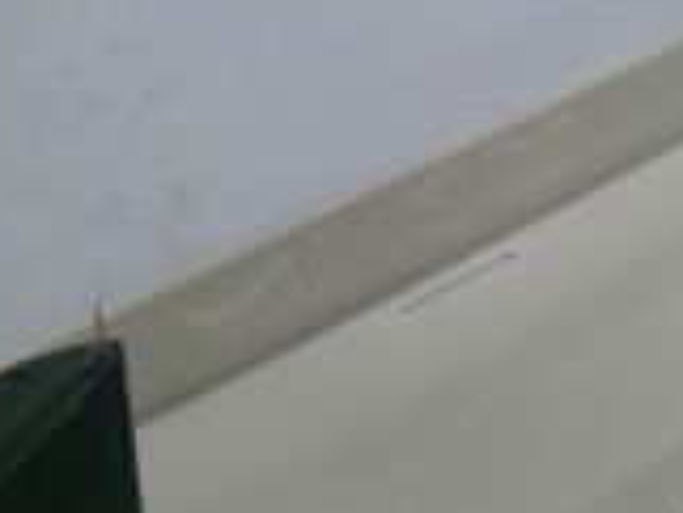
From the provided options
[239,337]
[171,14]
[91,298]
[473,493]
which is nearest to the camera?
[473,493]

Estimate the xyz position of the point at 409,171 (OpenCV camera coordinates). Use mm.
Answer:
(17, -20, 225)

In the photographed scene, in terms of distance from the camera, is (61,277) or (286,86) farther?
(286,86)

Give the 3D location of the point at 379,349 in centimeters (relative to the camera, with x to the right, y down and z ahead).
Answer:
(1.0, 2.4, 23.4)

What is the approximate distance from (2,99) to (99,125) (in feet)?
0.118

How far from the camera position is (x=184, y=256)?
0.262 m

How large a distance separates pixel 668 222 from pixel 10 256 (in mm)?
183

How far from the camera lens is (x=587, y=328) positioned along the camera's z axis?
9.05 inches

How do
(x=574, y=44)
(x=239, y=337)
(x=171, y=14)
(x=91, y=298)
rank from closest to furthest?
1. (x=239, y=337)
2. (x=91, y=298)
3. (x=574, y=44)
4. (x=171, y=14)

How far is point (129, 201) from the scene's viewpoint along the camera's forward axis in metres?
0.277

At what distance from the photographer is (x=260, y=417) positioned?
0.741 ft

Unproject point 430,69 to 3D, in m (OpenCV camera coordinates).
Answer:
(0.029, -0.059, 0.296)

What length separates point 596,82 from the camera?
9.26 inches

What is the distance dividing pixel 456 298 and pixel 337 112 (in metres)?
0.080

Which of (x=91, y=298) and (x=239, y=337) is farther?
(x=91, y=298)

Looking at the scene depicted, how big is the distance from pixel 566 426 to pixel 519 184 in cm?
6.8

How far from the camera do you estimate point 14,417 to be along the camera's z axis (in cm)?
8.1

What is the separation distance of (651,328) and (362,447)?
0.079 metres

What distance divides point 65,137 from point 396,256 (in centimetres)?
11.8

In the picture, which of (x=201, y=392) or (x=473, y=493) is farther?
(x=201, y=392)

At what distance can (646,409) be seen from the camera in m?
0.214

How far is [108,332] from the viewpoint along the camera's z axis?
0.211 meters

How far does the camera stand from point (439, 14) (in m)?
0.312
